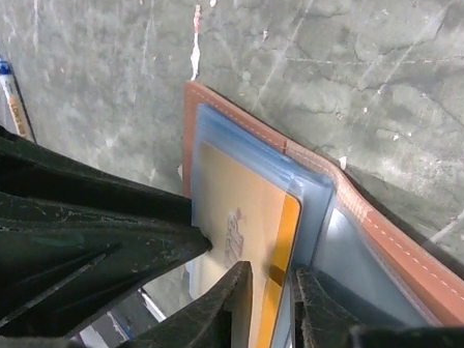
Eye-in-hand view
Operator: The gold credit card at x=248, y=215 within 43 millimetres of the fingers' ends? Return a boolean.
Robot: True
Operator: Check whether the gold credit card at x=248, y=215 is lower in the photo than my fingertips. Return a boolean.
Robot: False
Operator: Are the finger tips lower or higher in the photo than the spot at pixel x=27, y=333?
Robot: Higher
